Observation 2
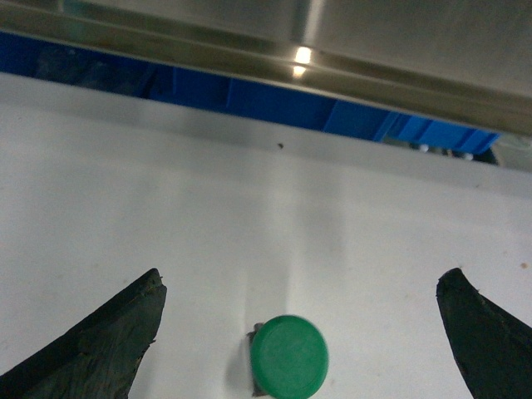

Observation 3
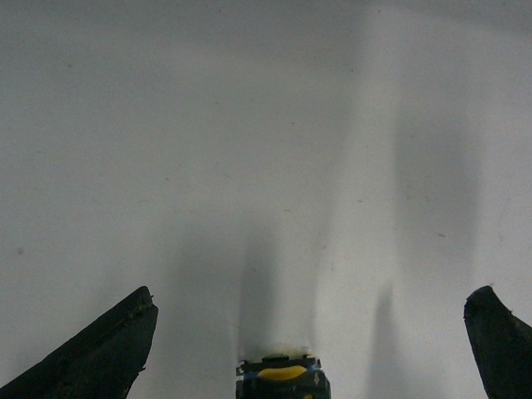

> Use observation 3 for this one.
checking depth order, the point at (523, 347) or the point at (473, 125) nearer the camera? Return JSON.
{"answer": "point at (523, 347)"}
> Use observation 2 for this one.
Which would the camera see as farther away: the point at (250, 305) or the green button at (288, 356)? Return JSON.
{"answer": "point at (250, 305)"}
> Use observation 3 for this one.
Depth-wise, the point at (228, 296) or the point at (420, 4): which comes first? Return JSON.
{"answer": "point at (228, 296)"}
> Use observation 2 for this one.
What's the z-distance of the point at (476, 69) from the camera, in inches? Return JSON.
{"answer_in": 8.5}
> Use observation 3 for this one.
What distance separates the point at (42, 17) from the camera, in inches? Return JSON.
{"answer_in": 6.2}
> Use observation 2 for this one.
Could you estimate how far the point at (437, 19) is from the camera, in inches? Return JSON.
{"answer_in": 7.5}
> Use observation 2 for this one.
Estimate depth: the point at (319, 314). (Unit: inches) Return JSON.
{"answer_in": 9.5}
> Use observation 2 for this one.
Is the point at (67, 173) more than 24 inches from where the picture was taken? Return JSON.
{"answer": false}
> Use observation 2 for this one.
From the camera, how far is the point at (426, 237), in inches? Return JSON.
{"answer_in": 11.5}
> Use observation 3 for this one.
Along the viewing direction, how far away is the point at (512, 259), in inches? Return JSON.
{"answer_in": 6.1}
